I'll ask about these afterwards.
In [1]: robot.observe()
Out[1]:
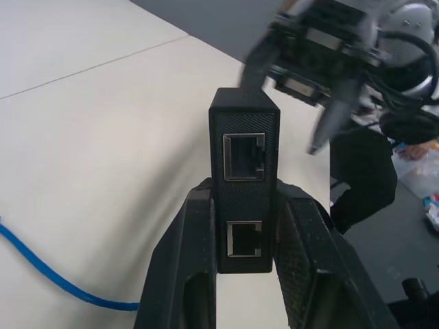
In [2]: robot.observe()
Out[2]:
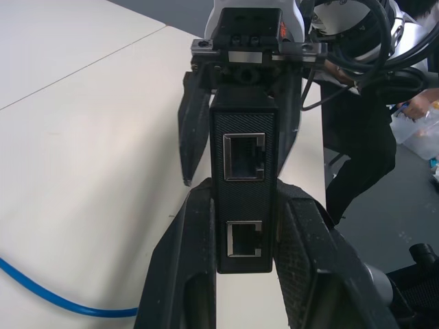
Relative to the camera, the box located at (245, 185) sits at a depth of 82 mm.
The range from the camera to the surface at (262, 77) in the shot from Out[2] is 141 mm.
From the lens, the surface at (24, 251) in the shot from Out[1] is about 174 mm away.
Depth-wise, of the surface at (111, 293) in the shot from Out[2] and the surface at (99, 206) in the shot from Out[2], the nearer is the surface at (111, 293) in the shot from Out[2].
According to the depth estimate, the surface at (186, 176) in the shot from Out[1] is 296 mm from the camera.
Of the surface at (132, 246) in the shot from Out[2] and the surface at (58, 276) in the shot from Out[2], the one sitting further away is the surface at (132, 246) in the shot from Out[2].
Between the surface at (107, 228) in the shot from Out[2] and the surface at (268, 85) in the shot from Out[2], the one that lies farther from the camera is the surface at (107, 228) in the shot from Out[2].
